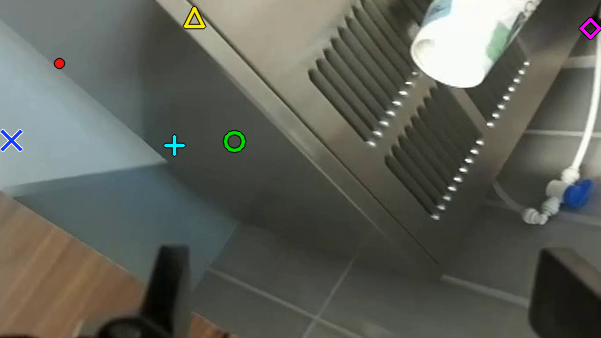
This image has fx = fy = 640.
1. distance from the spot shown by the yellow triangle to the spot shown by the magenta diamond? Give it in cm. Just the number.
52.6
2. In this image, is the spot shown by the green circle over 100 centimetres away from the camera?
no
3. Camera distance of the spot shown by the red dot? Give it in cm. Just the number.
73.4
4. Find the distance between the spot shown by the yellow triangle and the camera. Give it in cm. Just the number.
45.8
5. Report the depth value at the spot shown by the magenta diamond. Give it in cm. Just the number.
78.5
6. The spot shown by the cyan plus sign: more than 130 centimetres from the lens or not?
no
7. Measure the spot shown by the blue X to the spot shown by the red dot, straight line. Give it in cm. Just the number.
16.0
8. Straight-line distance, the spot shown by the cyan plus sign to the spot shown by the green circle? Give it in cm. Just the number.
17.1
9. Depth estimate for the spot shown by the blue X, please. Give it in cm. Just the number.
82.3
